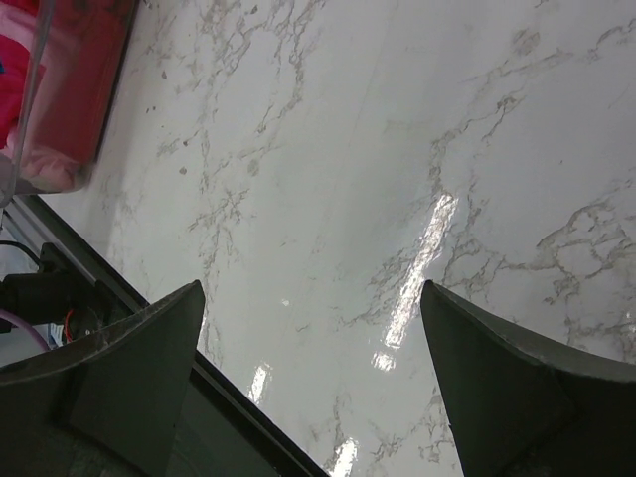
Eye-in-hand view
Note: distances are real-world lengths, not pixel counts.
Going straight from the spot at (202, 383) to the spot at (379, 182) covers 0.235 metres.
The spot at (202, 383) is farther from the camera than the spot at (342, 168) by 0.084 metres.
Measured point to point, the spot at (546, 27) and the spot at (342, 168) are 0.129 metres apart.
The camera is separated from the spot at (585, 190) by 0.175 metres.
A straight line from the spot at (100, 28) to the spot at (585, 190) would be 0.447 metres long.
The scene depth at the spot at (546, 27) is 0.186 metres.
